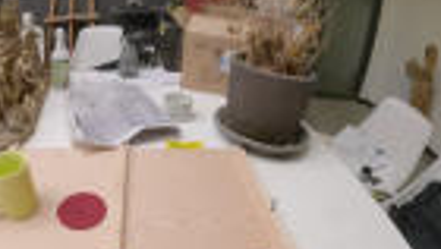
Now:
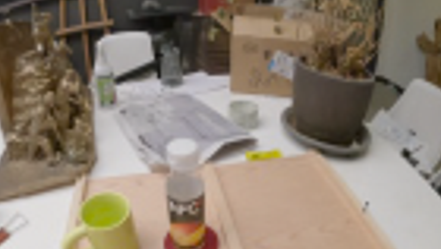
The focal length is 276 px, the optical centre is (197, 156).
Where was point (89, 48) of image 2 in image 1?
[73, 38]
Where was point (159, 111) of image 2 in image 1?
[102, 97]
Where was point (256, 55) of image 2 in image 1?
[207, 52]
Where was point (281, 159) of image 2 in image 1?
[202, 150]
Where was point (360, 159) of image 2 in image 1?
[293, 161]
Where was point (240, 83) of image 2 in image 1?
[190, 80]
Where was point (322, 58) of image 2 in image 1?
[259, 54]
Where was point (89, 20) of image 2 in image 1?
[77, 11]
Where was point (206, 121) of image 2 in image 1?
[141, 109]
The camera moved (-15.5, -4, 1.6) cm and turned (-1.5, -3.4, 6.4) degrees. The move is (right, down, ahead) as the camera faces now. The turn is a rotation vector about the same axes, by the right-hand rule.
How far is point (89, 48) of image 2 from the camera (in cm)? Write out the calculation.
Match in image 1: (73, 38)
Lens distortion: too large to triangulate
Depth by eye ≈ 221.4 cm
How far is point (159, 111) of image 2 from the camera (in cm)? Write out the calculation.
Match in image 1: (102, 97)
Lens distortion: too large to triangulate
Depth by eye ≈ 83.0 cm
